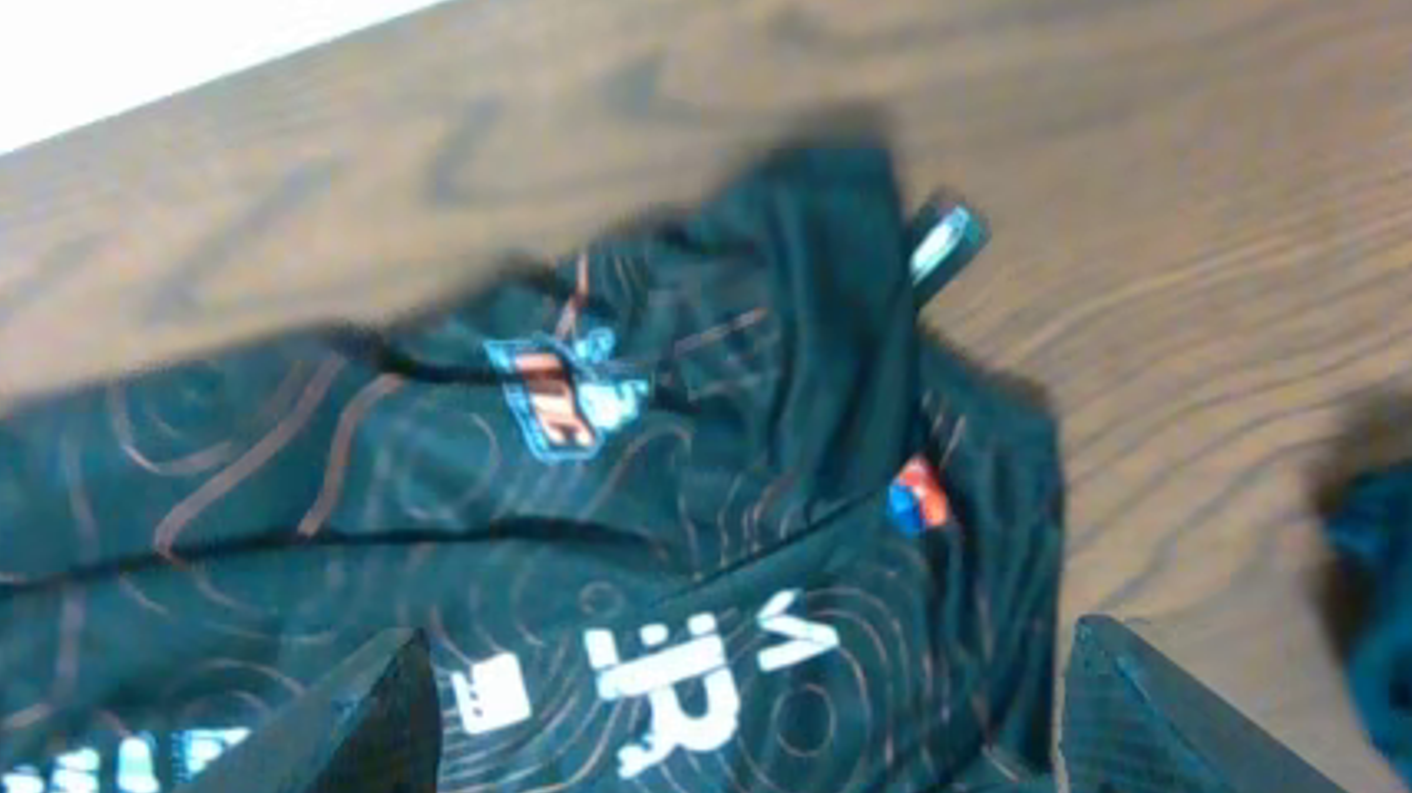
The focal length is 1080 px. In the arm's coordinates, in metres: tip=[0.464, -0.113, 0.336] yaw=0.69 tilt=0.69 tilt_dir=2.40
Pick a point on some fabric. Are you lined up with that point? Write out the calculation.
Fabric: pixel (560, 480)
Going straight down, the gripper lands at: (847, 622)
Offset right in the image ≈ -0.116 m
Offset up in the image ≈ 0.056 m
Image right, in the arm's axes = (cos(yaw), sin(yaw)) = (cos(0.69), sin(0.69)) = (0.771, 0.637)
Image up, in the arm's axes = (-sin(yaw), cos(yaw)) = (-0.637, 0.771)
Move = offset right * image right + offset up * image up = -0.116 * (0.771, 0.637) + 0.056 * (-0.637, 0.771) = (-0.125, -0.031) m
New position = tip + move = (0.464, -0.113) + (-0.125, -0.031) = (0.339, -0.144) m
Distance to move = sqrt((-0.125)^2 + (-0.031)^2) = 0.129 m
Lined up (within 0.02 m)? 0.129 >= 0.02, so no
